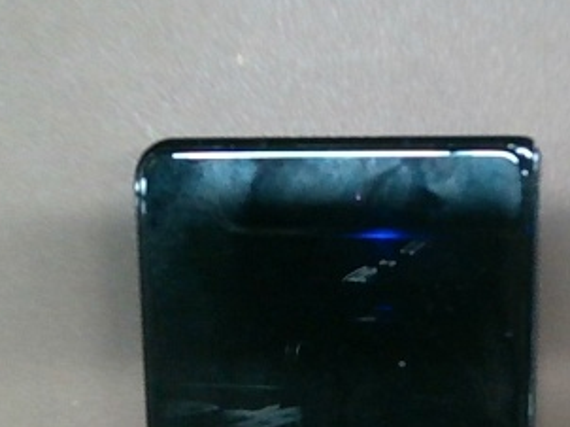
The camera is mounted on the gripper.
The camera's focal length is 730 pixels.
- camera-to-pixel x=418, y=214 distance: 12.3 cm
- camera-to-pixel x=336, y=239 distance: 12.5 cm
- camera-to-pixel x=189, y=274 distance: 13.1 cm
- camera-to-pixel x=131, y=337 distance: 14.8 cm
